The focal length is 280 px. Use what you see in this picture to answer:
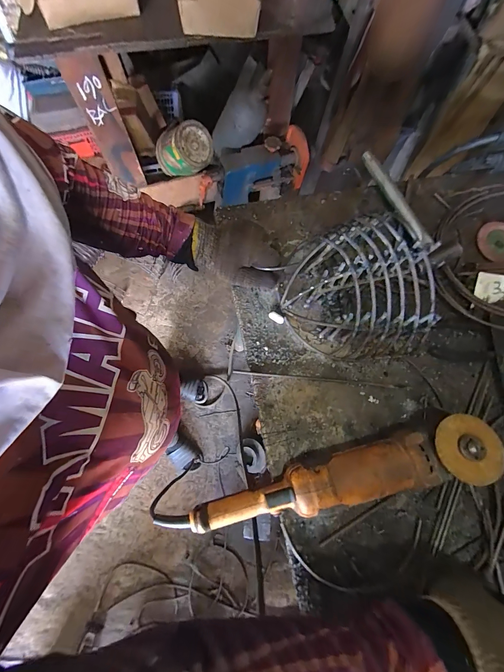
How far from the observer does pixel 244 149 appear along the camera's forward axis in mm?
1156

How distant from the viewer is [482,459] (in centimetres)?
34.8

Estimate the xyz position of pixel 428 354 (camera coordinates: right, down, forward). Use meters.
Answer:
(0.285, 0.031, 0.476)

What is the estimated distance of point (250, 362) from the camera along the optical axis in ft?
1.438

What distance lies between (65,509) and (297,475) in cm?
24.9

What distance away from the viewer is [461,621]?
25.8 cm

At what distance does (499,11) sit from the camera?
72.6 centimetres

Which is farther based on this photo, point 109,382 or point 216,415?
point 216,415

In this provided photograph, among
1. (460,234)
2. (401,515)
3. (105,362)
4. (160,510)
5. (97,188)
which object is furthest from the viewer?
(160,510)

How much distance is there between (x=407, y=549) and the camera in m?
0.390

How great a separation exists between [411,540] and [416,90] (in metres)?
1.520

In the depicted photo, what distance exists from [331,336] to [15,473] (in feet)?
1.353

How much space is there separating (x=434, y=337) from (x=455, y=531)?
0.281 meters

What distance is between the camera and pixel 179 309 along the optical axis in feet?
4.539

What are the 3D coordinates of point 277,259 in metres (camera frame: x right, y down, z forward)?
(0.035, -0.112, 0.421)

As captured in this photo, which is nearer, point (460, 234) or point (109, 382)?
point (109, 382)

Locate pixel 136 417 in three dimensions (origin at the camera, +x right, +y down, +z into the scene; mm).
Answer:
(-126, 88, 300)

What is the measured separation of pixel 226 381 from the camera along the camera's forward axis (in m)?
1.296

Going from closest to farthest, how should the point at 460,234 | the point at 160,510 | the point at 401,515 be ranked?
the point at 401,515, the point at 460,234, the point at 160,510

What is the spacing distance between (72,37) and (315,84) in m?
1.021

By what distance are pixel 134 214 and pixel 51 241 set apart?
0.619ft

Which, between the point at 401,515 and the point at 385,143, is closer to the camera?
the point at 401,515

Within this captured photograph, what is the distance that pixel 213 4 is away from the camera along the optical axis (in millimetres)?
741
